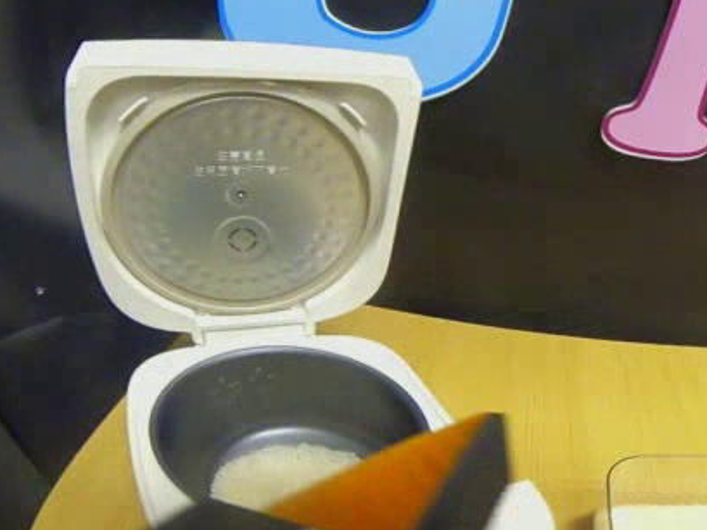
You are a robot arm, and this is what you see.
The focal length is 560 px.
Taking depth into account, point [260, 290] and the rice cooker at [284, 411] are 12.8 cm apart.
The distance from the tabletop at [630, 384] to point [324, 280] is 42.0 cm.
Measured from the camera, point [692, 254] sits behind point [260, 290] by 8.4 cm.
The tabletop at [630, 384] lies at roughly 62.0 cm from the camera.
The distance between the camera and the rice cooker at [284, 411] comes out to 49.4 cm.
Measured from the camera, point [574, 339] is 71.3 cm away.
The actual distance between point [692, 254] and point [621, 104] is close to 23.6 cm.
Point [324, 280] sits 46.6 cm from the camera.
